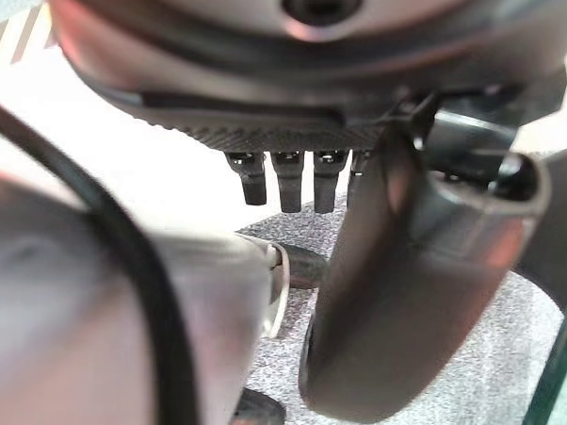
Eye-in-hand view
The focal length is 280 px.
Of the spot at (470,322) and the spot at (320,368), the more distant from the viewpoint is the spot at (320,368).
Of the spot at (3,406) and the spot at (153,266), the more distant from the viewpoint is the spot at (153,266).
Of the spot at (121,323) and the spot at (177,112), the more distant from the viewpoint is the spot at (121,323).
